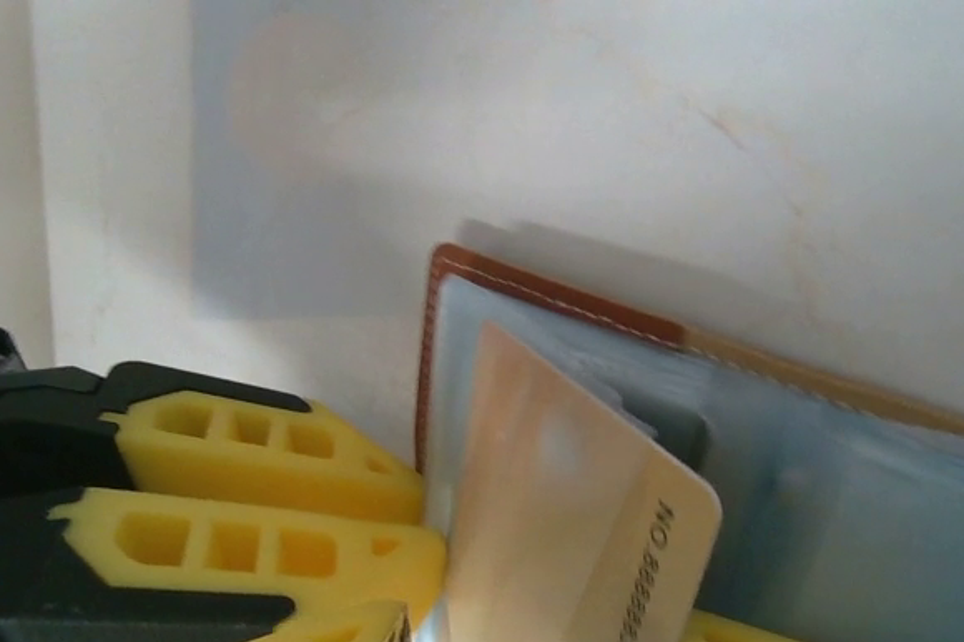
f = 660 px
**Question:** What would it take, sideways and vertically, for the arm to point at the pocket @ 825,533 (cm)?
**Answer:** 3.8 right, then 1.9 up

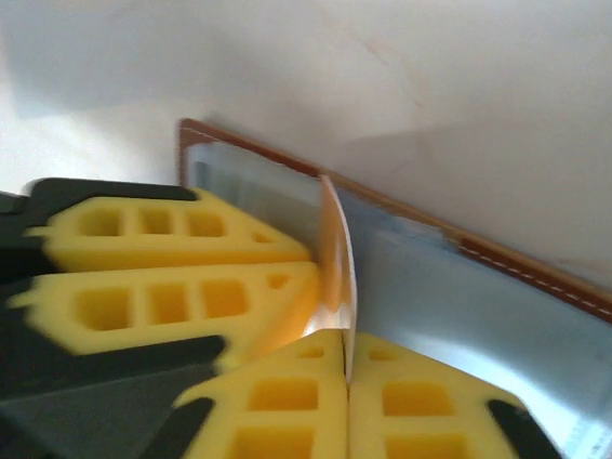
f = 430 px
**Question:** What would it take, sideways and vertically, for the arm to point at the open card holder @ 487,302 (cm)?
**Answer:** 3.1 right, then 0.8 up

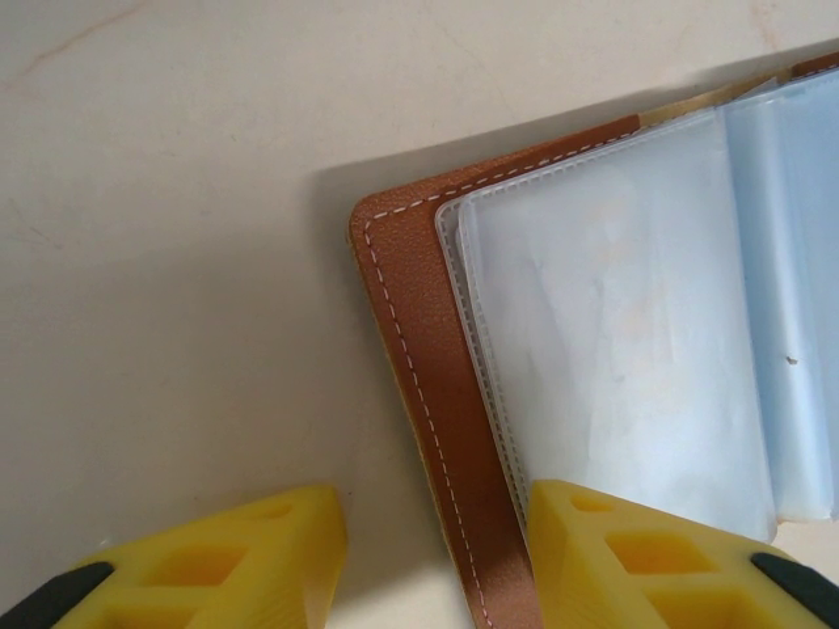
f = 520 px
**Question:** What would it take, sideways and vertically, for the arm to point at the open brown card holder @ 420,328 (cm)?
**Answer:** 0.2 left, then 3.2 up

